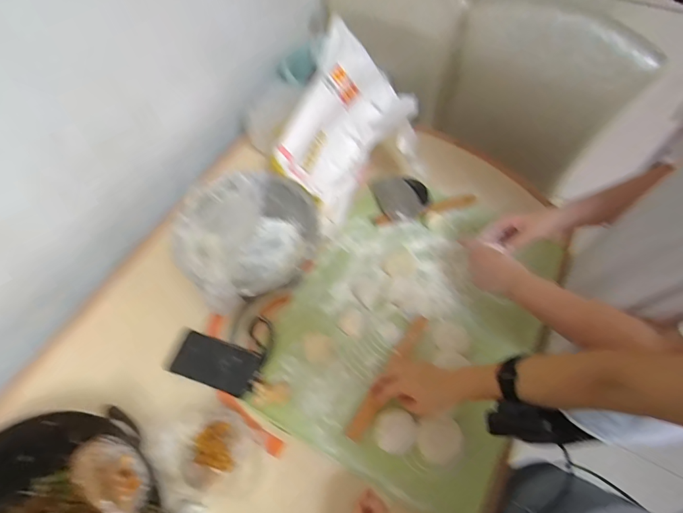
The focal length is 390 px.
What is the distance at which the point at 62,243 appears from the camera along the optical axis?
798mm

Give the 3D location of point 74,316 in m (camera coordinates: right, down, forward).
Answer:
(-0.550, 0.123, 0.809)

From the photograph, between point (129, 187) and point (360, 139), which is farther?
point (129, 187)

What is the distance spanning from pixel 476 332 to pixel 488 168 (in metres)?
0.416

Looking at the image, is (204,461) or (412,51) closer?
(204,461)

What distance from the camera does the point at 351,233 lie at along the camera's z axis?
88.2 cm

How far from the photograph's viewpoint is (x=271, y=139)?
973mm

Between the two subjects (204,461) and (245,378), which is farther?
(245,378)

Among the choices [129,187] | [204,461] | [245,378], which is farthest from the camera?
[129,187]

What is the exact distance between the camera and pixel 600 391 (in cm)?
41.4

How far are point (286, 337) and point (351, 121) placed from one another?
42.2 centimetres

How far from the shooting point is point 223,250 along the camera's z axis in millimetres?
818

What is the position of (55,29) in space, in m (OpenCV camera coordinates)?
(-0.527, -0.418, 0.722)

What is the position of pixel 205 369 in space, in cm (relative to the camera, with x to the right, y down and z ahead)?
(-25.3, 21.1, 73.1)

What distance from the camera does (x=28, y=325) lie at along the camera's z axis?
759 millimetres

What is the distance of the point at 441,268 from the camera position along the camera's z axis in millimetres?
836

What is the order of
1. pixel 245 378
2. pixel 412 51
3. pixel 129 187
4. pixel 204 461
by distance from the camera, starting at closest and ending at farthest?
pixel 204 461 → pixel 245 378 → pixel 129 187 → pixel 412 51

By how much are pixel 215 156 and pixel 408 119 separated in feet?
1.590

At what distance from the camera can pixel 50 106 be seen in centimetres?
75.1

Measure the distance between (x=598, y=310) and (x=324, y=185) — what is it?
0.505 meters

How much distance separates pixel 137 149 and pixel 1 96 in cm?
22.9

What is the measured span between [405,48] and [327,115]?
0.807 meters

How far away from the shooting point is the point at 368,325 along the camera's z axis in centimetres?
77.3
